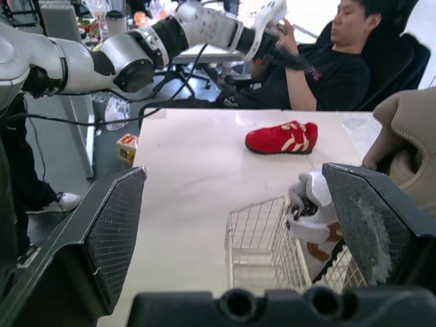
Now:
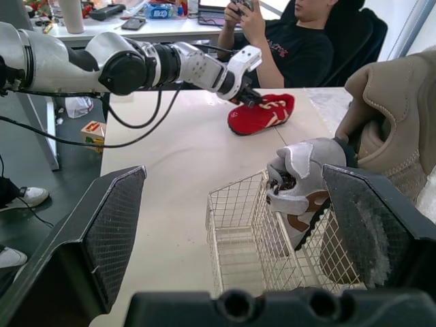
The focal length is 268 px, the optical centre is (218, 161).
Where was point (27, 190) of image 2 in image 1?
[63, 195]
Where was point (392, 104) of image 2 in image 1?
[423, 135]
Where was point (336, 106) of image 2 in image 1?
[370, 132]
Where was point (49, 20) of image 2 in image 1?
[97, 41]
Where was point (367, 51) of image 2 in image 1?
[407, 76]
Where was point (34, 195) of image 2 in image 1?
[68, 201]
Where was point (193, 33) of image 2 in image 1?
[228, 54]
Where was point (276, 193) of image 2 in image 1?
[296, 219]
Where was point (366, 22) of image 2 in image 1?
[406, 47]
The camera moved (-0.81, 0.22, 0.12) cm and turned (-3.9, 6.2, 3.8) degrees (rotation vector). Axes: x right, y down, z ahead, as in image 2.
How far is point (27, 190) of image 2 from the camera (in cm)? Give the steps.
In image 1: (63, 195)
Lens distortion: small
With the camera's turn undone = (63, 195) rotated by (3.9, -6.2, -3.8) degrees = (25, 190)
Shift in x = 25 - 27 = -2 px, too small to triangulate
Depth ~ 125.6 cm
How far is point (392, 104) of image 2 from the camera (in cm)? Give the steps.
In image 1: (423, 135)
Lens distortion: small
With the camera's turn undone = (423, 135) rotated by (3.9, -6.2, -3.8) degrees = (380, 107)
Shift in x = 380 - 392 = -12 px
Pixels from centre = 380 - 218 = 162 px
Depth = (focal length * move right - pixels from centre * move ahead) / shift = (268 * (-0.81) - 162 * 0.12) / (-12) = (-217.08 - 19.44) / (-12) = -236.52 / (-12) = 19.7 cm
